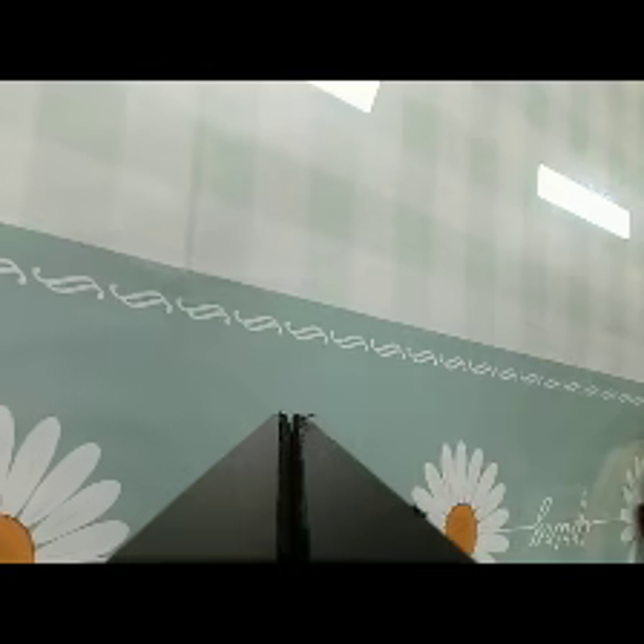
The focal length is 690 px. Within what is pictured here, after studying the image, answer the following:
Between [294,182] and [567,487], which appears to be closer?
[294,182]

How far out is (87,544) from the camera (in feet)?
0.94

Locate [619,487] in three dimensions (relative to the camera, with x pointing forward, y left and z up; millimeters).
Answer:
(636, -294, -142)

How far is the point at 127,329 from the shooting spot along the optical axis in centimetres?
30.9

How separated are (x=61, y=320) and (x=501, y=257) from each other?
354 mm

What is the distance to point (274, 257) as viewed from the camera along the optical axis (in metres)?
0.37

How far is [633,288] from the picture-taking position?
2.283 feet

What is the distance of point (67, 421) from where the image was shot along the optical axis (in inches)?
11.24

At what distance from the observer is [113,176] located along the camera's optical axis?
0.31 meters

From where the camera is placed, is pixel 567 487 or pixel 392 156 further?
pixel 567 487

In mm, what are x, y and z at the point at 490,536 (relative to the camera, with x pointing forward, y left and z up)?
(490, -135, -144)

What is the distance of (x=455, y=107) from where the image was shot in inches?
19.75

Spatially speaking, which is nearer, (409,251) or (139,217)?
(139,217)

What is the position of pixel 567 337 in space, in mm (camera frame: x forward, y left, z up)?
(591, -229, -4)

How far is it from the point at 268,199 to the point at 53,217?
0.402 ft

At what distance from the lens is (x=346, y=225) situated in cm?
41.3

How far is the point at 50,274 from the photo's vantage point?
0.941 feet

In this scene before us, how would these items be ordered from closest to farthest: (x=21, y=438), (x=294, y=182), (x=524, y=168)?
(x=21, y=438), (x=294, y=182), (x=524, y=168)

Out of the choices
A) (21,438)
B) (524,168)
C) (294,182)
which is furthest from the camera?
(524,168)

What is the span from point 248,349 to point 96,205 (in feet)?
0.34

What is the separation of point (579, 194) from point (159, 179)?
17.50 inches

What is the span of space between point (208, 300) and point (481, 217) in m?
0.26
